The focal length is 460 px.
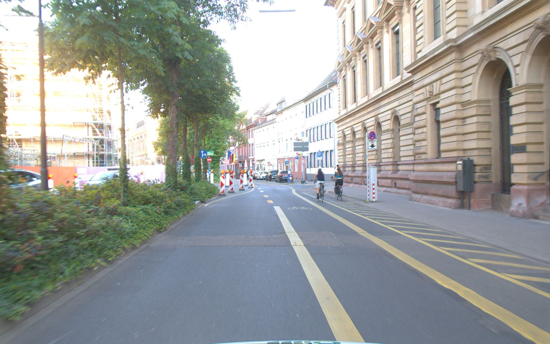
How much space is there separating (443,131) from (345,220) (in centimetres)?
644

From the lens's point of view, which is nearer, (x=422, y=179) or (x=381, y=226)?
(x=381, y=226)

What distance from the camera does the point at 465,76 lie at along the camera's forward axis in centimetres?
1660

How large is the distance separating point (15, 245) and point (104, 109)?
63.6 m

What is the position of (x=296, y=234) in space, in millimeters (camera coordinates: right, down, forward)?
(386, 1462, 10847)

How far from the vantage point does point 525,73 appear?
13.1m

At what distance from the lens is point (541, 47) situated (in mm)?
12578

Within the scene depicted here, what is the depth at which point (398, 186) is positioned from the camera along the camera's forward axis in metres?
25.7

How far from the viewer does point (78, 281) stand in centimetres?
609

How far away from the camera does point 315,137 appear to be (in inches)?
2507

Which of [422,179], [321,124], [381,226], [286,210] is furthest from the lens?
[321,124]

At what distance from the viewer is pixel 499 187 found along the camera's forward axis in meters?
15.7

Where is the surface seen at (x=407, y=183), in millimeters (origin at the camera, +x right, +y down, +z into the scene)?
(6690, 690, 24218)

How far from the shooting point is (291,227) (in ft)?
40.4

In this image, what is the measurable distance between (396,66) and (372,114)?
4577 millimetres

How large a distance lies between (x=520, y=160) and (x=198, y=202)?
1253 cm

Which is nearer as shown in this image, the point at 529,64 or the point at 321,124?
the point at 529,64

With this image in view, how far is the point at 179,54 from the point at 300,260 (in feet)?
21.6

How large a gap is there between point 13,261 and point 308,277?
145 inches

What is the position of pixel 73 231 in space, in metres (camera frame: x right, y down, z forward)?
(-3.16, 0.90, 7.09)

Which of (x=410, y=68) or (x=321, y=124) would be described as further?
(x=321, y=124)

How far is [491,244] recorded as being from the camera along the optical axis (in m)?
9.79

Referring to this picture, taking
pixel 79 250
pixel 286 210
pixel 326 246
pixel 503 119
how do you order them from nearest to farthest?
pixel 79 250 → pixel 326 246 → pixel 503 119 → pixel 286 210
